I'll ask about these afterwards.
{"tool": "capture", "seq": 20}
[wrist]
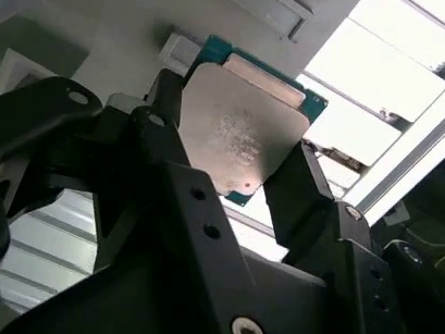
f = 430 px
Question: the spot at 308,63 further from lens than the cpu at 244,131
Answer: yes

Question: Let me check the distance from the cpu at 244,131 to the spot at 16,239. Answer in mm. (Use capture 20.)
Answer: The direct distance between the cpu at 244,131 and the spot at 16,239 works out to 271 mm.

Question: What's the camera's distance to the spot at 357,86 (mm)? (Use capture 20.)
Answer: The spot at 357,86 has a depth from the camera of 262 mm.

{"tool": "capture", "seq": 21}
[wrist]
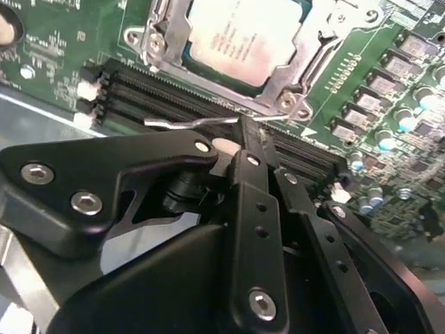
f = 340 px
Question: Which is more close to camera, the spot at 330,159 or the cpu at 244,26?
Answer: In the depth comparison of the spot at 330,159 and the cpu at 244,26, the closer one is the cpu at 244,26.

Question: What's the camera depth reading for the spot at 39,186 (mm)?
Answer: Looking through the camera, the spot at 39,186 is about 69 mm away.

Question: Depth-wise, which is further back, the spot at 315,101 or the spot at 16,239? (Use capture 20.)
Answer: Depth comparison of the spot at 315,101 and the spot at 16,239: the farther is the spot at 16,239.

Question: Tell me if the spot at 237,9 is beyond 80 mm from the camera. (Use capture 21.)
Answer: yes

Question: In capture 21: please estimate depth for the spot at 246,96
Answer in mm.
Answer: Judging by eye, the spot at 246,96 is 175 mm from the camera.

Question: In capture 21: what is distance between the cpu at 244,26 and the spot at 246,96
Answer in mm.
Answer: As the crow flies, the cpu at 244,26 to the spot at 246,96 is 38 mm.

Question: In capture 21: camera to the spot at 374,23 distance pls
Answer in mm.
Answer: The camera is separated from the spot at 374,23 by 144 mm.

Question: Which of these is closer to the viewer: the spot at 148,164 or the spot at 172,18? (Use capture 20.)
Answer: Of the spot at 148,164 and the spot at 172,18, the one in front from the camera's view is the spot at 148,164.

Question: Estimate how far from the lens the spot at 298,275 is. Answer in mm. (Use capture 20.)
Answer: The picture puts the spot at 298,275 at a depth of 92 mm.

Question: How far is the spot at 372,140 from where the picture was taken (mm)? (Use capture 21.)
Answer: The range from the camera to the spot at 372,140 is 187 mm.

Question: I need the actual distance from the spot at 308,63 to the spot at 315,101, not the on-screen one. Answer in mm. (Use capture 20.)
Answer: The estimated distance from the spot at 315,101 to the spot at 308,63 is 114 mm.

